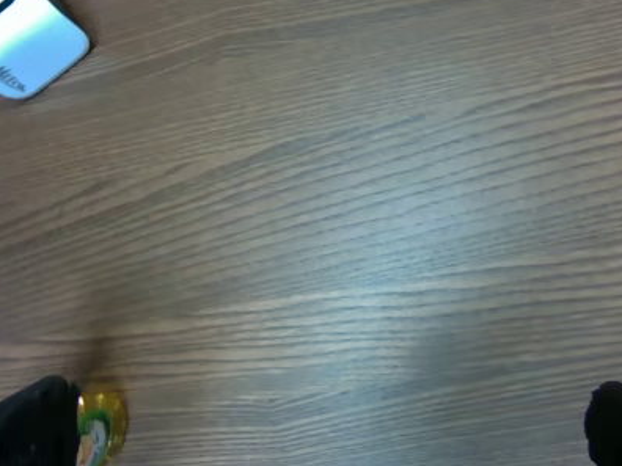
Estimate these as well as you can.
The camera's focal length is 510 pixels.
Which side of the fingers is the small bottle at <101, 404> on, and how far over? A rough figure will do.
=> 7 in left.
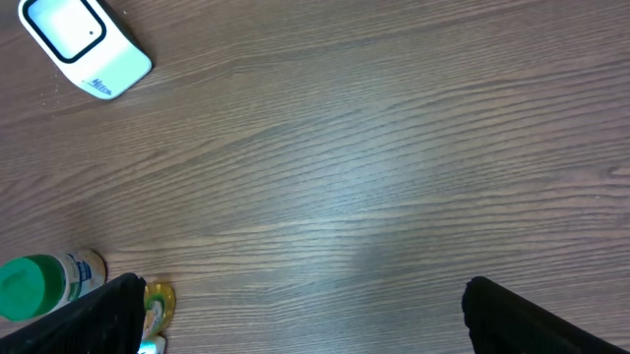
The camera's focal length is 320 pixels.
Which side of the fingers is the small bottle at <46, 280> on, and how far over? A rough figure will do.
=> 11 in left.
